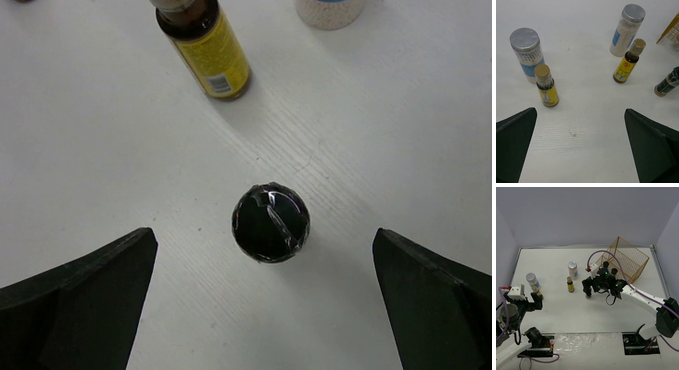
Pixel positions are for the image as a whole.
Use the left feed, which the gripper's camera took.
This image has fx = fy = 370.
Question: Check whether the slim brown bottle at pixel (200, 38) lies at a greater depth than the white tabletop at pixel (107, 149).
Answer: No.

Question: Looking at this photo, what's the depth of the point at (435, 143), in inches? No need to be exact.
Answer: 11 inches.

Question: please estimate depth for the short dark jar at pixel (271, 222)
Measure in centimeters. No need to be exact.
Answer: 18 centimeters.

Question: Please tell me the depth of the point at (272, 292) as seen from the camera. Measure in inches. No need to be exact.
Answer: 11 inches.

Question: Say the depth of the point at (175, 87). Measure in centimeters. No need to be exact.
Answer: 32 centimeters.

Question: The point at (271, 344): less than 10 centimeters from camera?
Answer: No.

